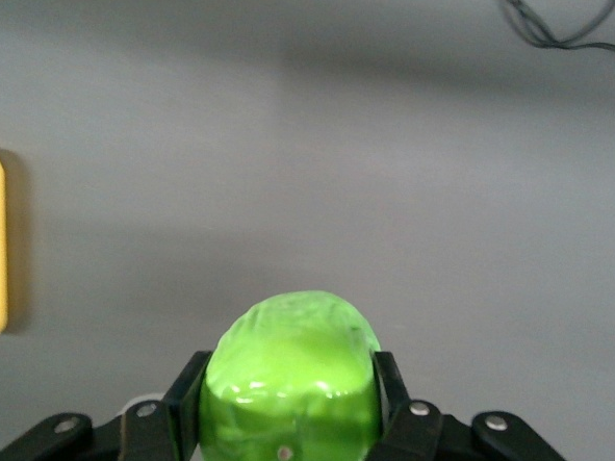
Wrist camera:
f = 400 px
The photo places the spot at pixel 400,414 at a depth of 11.2cm.
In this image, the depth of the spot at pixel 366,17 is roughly 48.4cm.
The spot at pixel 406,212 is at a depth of 52.0cm.
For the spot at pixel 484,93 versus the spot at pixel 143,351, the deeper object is the spot at pixel 143,351.
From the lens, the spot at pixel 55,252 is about 55.2cm away.
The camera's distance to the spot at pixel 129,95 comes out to 51.1cm.
